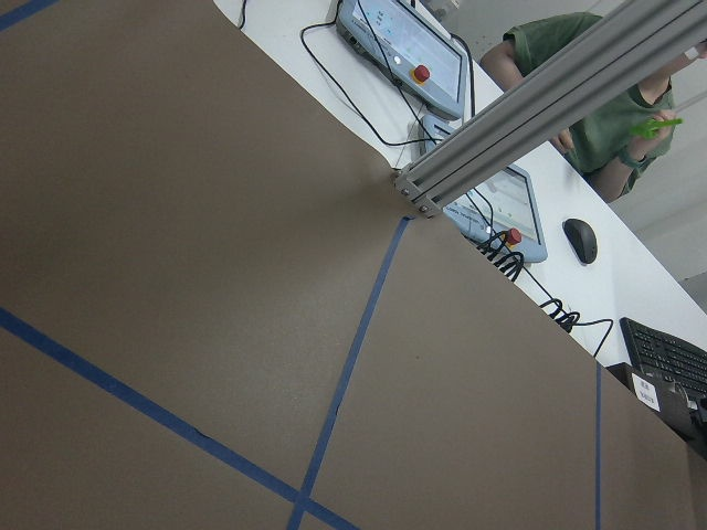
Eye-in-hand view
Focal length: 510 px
* **point (64, 170) camera range:** 0.385 m.
* **point (103, 247) depth value:** 0.380 m.
* **point (149, 485) depth estimate:** 0.336 m.
* **point (167, 212) depth estimate:** 0.424 m.
